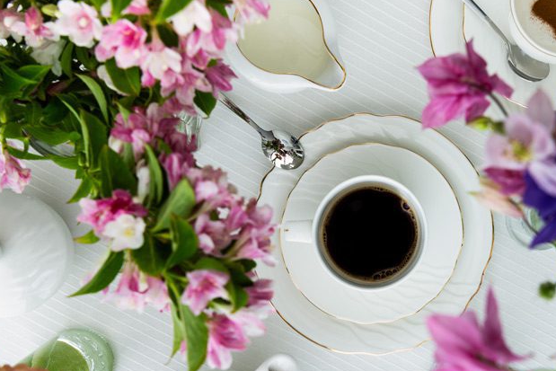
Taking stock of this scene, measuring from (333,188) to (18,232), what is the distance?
0.28 metres

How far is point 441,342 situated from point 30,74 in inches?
12.5

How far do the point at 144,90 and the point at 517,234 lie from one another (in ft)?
1.20

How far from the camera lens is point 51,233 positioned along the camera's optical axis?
24.9 inches

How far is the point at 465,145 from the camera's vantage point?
2.10 ft

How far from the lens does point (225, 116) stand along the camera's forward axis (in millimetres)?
681

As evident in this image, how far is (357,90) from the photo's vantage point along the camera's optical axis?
0.66m

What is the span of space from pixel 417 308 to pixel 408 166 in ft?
0.44

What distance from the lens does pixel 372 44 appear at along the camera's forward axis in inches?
26.0

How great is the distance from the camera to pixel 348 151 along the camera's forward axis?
0.64 metres

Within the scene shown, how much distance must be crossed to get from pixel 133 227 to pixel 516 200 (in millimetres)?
209

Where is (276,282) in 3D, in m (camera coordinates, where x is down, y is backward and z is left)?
(0.09, -0.64, 0.00)

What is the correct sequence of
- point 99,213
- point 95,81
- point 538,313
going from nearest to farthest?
1. point 99,213
2. point 95,81
3. point 538,313

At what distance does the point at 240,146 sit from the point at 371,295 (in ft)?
0.66

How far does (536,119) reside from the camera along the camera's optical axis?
0.98 feet

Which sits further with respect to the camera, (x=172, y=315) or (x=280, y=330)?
(x=280, y=330)

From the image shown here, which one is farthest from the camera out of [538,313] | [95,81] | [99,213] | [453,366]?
[538,313]

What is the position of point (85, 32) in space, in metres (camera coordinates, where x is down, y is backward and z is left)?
(-0.08, -0.40, 0.11)

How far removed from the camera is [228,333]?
40 cm

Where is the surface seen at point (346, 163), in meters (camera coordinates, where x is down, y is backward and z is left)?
(-0.02, -0.63, -0.07)

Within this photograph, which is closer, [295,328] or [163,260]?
[163,260]

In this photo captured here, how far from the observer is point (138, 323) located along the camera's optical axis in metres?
0.70

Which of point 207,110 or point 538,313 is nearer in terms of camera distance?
point 207,110
